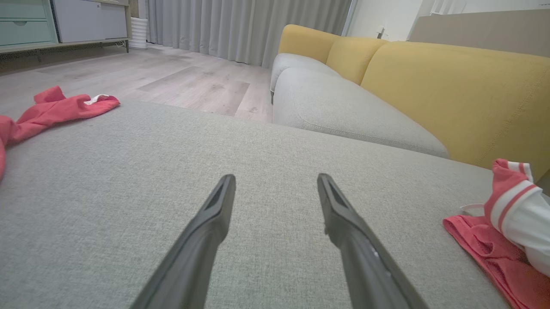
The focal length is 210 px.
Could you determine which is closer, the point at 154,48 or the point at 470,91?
the point at 470,91

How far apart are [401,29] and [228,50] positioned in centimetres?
255.7

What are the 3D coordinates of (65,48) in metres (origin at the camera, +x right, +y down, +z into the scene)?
(-2.196, -1.218, 2.031)

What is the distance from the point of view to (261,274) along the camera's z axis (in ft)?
0.55

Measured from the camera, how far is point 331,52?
246.3 cm

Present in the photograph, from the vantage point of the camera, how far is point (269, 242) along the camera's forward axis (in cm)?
18.9

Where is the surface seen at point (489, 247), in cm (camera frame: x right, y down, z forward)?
(22.6, 8.8, 21.3)

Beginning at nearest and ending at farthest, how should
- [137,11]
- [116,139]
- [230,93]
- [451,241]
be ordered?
[451,241]
[116,139]
[230,93]
[137,11]

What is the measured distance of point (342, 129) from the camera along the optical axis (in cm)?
63.9

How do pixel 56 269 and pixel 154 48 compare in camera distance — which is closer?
pixel 56 269

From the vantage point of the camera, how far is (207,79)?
2073mm

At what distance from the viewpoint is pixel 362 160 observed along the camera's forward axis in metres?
0.35

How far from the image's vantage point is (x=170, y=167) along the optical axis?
24.6 centimetres

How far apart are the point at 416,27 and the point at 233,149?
1.93 m

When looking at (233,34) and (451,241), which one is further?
(233,34)

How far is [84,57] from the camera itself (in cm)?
189.4

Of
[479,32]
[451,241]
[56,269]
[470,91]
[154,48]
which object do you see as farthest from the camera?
[154,48]

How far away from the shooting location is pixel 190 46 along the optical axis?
10.913 feet

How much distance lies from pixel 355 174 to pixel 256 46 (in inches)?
142.22

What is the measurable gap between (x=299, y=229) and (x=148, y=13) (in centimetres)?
420.1

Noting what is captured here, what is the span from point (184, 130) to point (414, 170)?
1.291 feet

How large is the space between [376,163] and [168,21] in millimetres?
4005

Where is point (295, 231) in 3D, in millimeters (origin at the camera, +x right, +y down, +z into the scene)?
(19, 65, 204)
